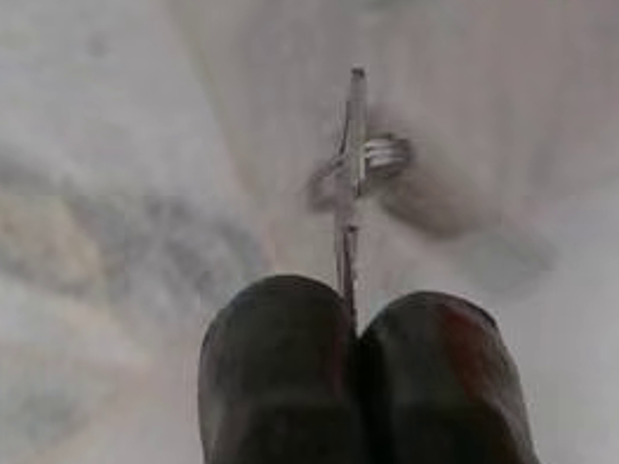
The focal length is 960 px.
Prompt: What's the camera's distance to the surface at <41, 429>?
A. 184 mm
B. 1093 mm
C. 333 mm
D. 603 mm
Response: D

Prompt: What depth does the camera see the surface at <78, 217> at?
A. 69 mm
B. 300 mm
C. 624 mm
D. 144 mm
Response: C

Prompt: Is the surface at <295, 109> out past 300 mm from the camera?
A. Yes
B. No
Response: A

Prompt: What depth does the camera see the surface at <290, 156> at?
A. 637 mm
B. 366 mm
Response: A

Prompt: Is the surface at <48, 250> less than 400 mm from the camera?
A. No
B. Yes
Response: A

